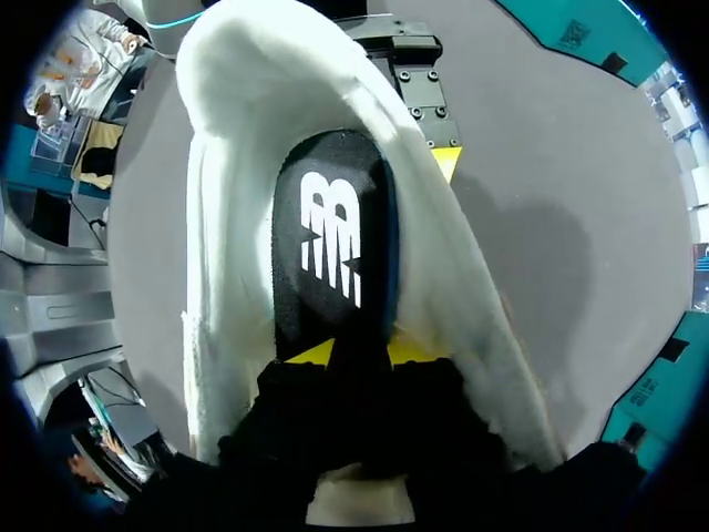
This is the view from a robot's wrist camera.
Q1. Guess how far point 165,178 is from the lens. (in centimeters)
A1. 17.1 cm

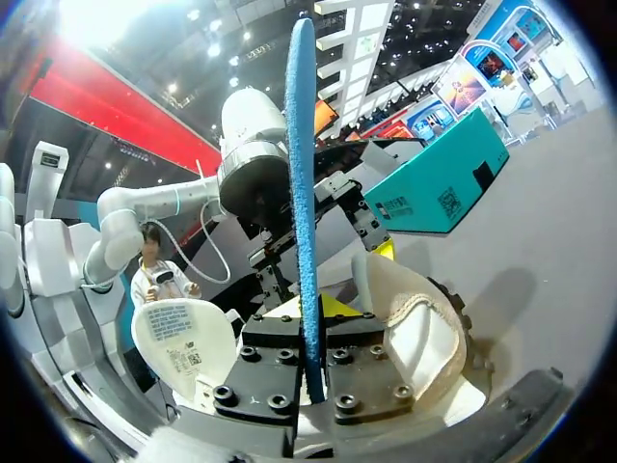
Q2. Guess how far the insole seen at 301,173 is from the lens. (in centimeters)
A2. 7.4 cm

